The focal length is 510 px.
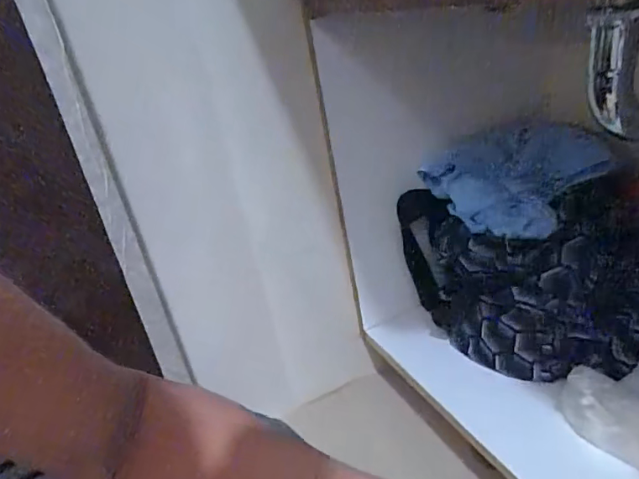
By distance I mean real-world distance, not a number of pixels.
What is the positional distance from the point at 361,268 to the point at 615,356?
41.4 cm

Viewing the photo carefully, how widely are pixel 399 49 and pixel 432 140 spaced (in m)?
0.170

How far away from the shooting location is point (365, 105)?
68.2cm

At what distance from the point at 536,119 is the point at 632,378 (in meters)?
0.354

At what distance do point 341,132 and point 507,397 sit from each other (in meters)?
0.447

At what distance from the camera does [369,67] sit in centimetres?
60.5

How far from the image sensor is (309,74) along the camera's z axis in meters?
0.679

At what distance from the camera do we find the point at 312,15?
21.87 inches

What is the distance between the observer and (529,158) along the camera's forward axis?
0.634 meters

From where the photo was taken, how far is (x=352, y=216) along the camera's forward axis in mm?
877

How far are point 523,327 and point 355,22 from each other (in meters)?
0.432

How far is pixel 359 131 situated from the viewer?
0.737 metres

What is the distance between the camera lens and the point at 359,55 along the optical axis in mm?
597

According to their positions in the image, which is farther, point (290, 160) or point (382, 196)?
point (382, 196)

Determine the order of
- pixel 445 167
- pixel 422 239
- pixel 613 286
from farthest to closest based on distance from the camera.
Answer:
pixel 422 239
pixel 445 167
pixel 613 286

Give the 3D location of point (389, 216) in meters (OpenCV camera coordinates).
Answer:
(0.113, -0.037, 0.838)

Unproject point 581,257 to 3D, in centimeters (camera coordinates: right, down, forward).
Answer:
(31.7, 2.2, 62.9)

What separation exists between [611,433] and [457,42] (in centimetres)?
45.6

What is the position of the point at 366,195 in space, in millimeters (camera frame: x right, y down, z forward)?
(76, -72, 832)

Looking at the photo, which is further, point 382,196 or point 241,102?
point 382,196

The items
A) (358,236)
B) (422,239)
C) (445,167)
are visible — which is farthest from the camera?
(358,236)

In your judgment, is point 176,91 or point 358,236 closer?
point 176,91

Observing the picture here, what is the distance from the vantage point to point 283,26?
61.0cm
